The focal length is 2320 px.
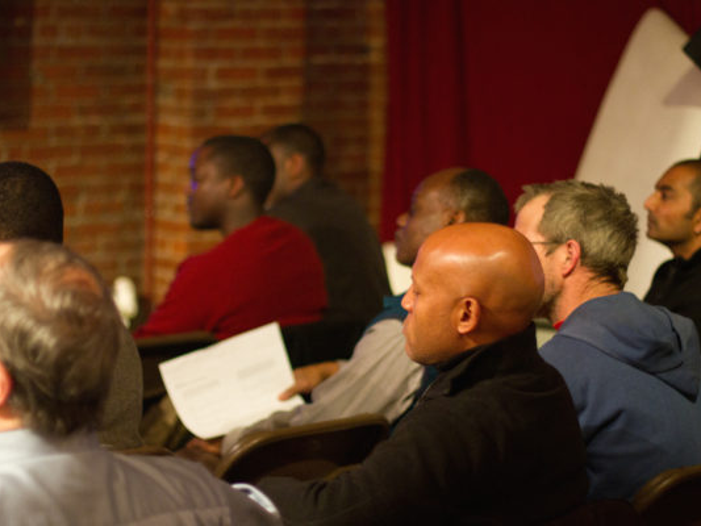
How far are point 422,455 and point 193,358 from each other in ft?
7.78

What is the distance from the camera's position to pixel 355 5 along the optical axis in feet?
37.7

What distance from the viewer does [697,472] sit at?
414cm

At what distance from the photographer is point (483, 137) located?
35.2 ft

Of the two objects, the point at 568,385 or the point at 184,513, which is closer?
the point at 184,513

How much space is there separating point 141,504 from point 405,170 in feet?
28.0

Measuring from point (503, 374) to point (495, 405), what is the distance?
13 cm

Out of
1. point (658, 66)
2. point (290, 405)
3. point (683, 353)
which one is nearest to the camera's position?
point (683, 353)

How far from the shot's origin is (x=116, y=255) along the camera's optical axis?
10.8 m

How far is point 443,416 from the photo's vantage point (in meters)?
3.66

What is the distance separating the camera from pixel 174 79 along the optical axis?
10407 millimetres

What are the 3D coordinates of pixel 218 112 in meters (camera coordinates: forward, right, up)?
(10.35, -0.59, 0.67)

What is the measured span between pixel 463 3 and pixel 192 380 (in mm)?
5245

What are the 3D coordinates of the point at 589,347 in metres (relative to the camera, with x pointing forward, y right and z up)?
(4.64, 0.48, -0.17)

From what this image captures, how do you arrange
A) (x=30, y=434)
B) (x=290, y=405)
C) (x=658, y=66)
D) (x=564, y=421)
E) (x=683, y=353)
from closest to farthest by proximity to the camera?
1. (x=30, y=434)
2. (x=564, y=421)
3. (x=683, y=353)
4. (x=290, y=405)
5. (x=658, y=66)

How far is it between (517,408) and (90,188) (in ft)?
22.7

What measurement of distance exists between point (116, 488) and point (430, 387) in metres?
1.28

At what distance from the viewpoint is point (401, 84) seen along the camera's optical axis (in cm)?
1119

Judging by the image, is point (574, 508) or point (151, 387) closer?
point (574, 508)

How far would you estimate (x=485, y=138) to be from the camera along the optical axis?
35.1 ft

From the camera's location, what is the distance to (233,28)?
10347 mm

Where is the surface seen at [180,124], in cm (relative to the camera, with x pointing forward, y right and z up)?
(1034, -75, 62)

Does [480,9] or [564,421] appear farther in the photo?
[480,9]
